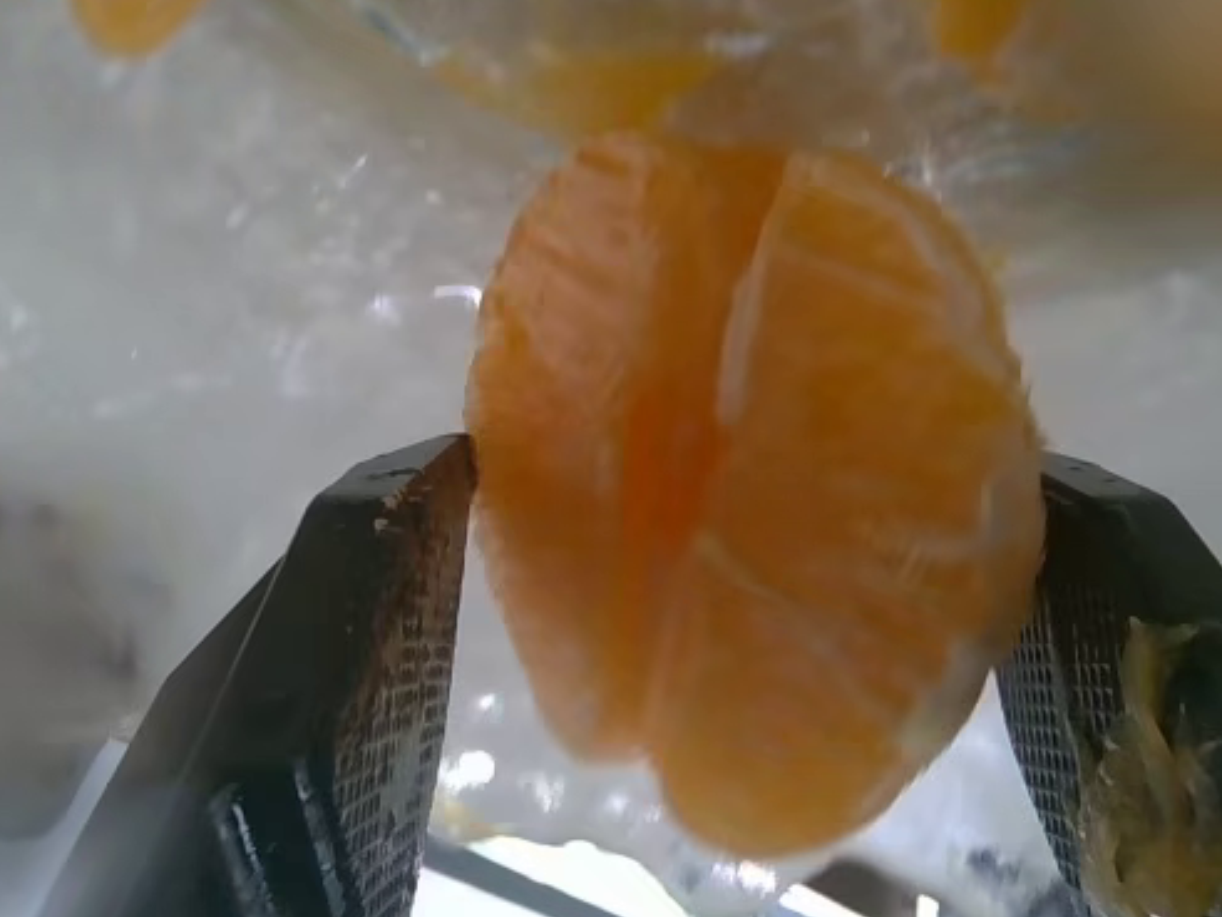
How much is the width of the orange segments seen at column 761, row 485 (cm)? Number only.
5.1
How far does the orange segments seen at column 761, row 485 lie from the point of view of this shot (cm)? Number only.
7.8
